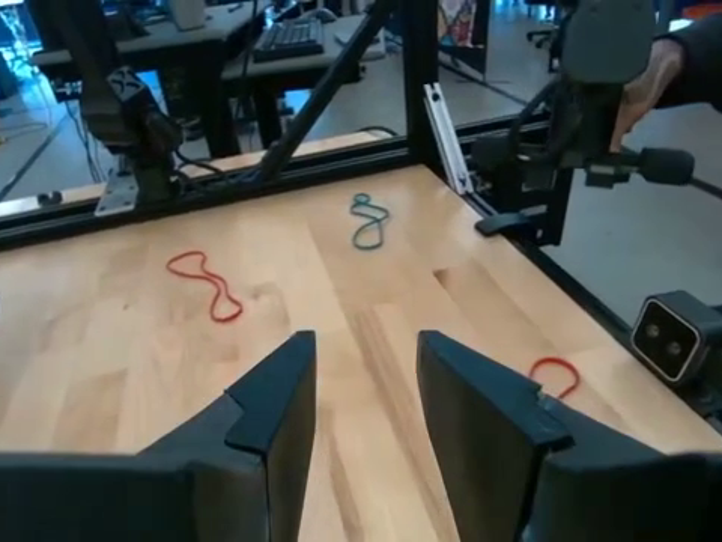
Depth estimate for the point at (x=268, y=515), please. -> 5.7 cm.
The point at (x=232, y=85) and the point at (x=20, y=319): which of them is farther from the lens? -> The point at (x=232, y=85).
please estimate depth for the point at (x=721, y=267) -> 173.5 cm.
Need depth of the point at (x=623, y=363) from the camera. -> 35.6 cm.
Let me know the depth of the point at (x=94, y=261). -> 54.3 cm.
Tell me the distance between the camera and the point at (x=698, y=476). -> 3.9 cm.
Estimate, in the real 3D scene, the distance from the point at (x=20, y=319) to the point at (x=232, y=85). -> 72.9 cm.
